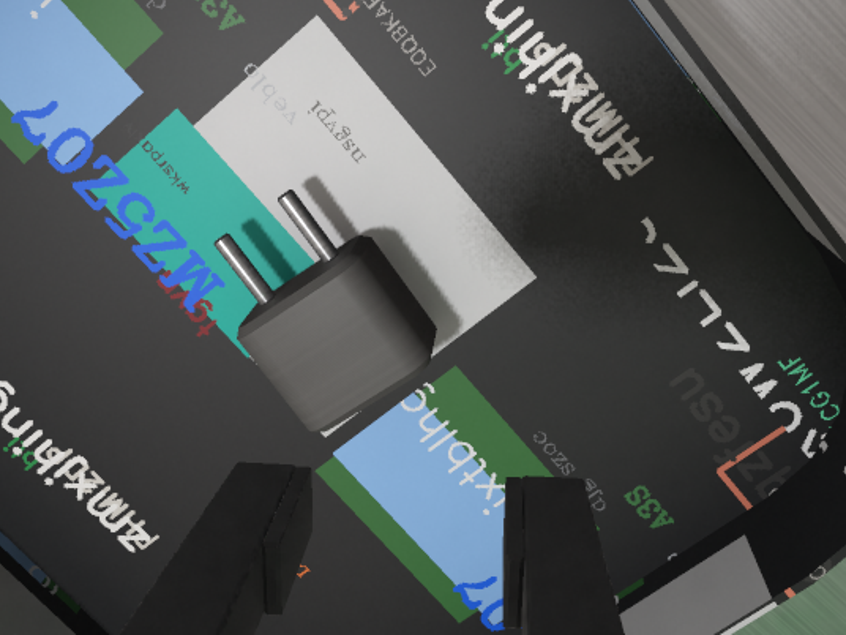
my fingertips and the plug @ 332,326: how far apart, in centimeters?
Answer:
9.3
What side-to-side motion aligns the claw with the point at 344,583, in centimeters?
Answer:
3.1 left
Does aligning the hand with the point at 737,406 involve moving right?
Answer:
yep
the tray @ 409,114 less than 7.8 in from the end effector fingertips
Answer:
yep
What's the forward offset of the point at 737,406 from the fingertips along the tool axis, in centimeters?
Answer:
11.5
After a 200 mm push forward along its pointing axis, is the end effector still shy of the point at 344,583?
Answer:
nope
